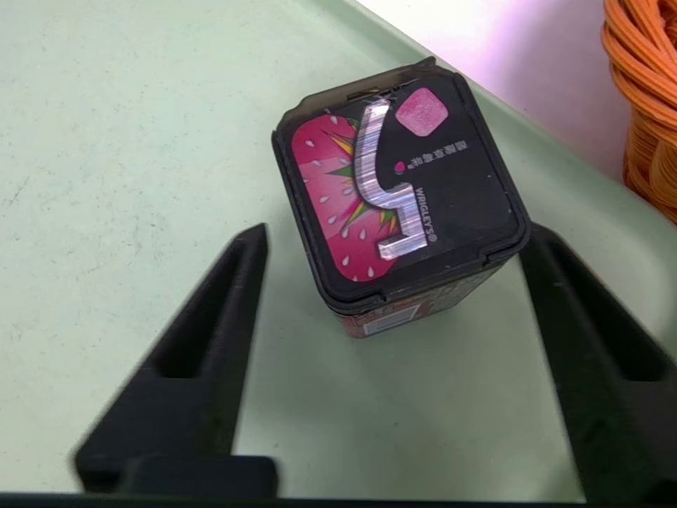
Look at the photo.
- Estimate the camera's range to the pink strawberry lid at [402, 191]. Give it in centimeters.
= 8.6
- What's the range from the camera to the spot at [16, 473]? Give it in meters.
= 0.155
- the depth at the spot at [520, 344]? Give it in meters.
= 0.156
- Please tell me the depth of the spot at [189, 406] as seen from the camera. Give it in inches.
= 2.9
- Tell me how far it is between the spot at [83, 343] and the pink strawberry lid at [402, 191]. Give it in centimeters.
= 13.7
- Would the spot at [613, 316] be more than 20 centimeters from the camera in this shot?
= no
